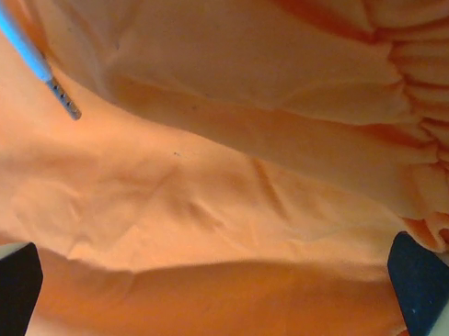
the gathered waistband at (x=437, y=79) horizontal side vs hand ... right
the gathered waistband at (x=437, y=79) depth (from camera) ... 0.068 metres
Vertical end effector aim correction toward the gathered waistband at (x=437, y=79) (wrist cam) ... up
